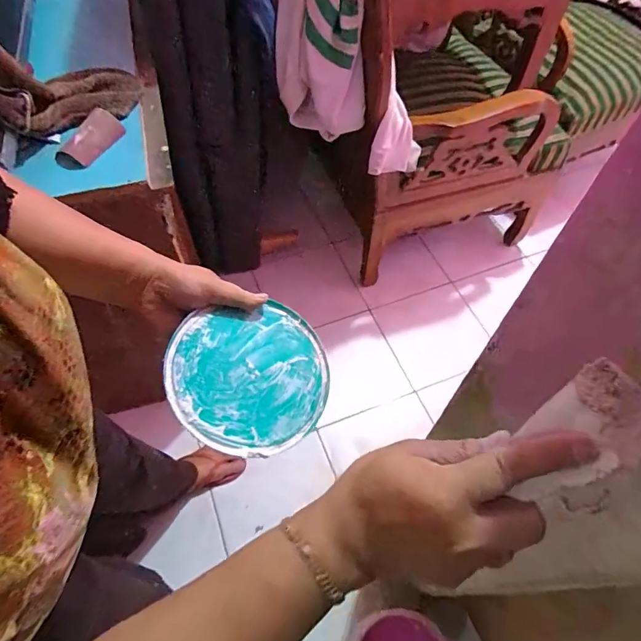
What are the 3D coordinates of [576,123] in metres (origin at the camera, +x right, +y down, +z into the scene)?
(0.748, -0.575, 1.277)

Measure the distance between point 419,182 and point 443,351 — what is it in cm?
51.3

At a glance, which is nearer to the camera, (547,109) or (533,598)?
(533,598)

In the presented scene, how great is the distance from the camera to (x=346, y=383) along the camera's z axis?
49.47 inches

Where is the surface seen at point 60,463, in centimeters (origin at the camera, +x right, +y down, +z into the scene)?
(-18.3, 10.1, 30.8)

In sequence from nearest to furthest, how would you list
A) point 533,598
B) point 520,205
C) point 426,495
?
point 426,495 < point 533,598 < point 520,205

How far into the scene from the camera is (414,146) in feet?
3.451

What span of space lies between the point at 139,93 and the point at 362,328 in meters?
0.854

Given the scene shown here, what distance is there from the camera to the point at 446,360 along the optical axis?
4.333 feet

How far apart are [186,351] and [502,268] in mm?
1284

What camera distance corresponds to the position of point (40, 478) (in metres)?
0.288

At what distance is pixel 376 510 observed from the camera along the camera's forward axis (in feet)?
0.841

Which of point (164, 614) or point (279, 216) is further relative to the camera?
point (279, 216)

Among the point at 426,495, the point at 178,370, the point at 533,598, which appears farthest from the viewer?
the point at 533,598

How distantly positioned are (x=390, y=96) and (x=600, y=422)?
2.650ft

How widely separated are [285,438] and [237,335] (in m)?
0.113

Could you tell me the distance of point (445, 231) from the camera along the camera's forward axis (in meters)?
1.509

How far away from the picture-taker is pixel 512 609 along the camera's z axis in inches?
34.28

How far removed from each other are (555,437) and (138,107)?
2.503ft

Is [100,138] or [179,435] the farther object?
[179,435]

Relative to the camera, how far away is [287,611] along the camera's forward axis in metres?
0.263

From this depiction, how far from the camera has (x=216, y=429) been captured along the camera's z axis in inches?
15.70

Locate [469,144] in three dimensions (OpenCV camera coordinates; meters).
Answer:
(0.354, -0.419, 1.041)
